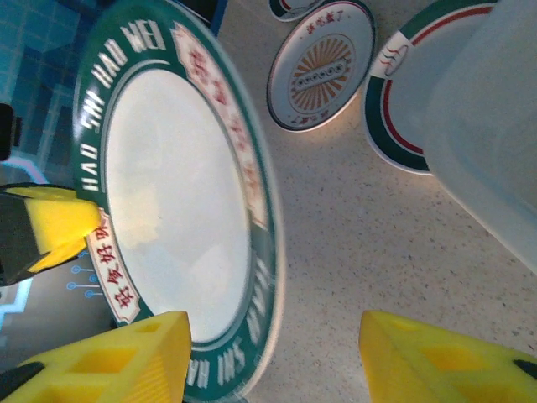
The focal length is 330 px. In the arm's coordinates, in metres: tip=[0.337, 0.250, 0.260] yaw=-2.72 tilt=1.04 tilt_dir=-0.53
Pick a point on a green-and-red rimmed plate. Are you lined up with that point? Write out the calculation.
Green-and-red rimmed plate: at (407, 69)
Spot straight below the gripper: (492, 315)
Gap right in the image ≈ -0.027 m
Gap up in the image ≈ 0.249 m
Image right, in the arm's axes = (cos(yaw), sin(yaw)) = (cos(-2.72), sin(-2.72)) = (-0.912, -0.409)
Image up, in the arm's axes = (-sin(yaw), cos(yaw)) = (0.409, -0.912)
Move = gap right × image right + gap up × image up = -0.027 × (-0.912, -0.409) + 0.249 × (0.409, -0.912) = (0.126, -0.216) m
Goal = tip + move = (0.337, 0.250) + (0.126, -0.216) = (0.463, 0.034) m
Length of the move = √(0.126² + (-0.216)²) = 0.250 m
Lined up (within 0.02 m)? 0.250 ≥ 0.02, so no
